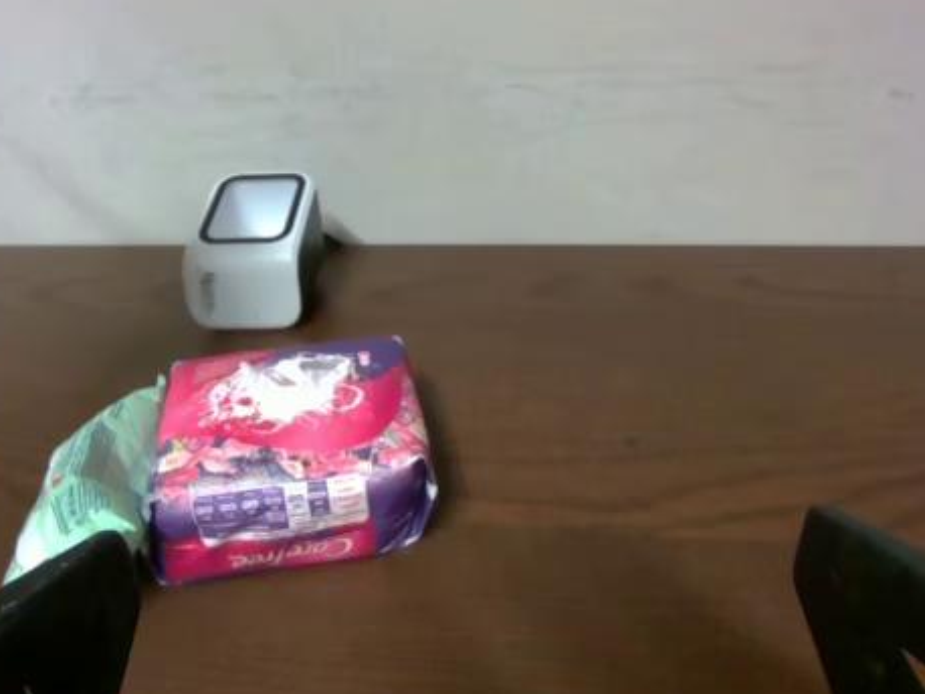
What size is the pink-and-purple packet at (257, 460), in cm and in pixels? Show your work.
Physical span ≈ 11.8 cm
Opposite edges: (155, 475), (425, 437)
Span in the image = sqrt((425 - 155)^2 + (475 - 437)^2) = 273 px
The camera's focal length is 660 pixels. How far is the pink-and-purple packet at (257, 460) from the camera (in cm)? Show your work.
Distance from the camera = focal length * physical span / span in the image = 660 * 11.8 / 273 = 28.5 cm
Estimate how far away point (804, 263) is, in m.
0.550
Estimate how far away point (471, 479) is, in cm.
34.8
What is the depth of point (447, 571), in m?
0.298
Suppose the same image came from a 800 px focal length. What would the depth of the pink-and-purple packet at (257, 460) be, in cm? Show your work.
Distance from the camera = focal length * physical span / span in the image = 800 * 11.8 / 273 = 34.6 cm
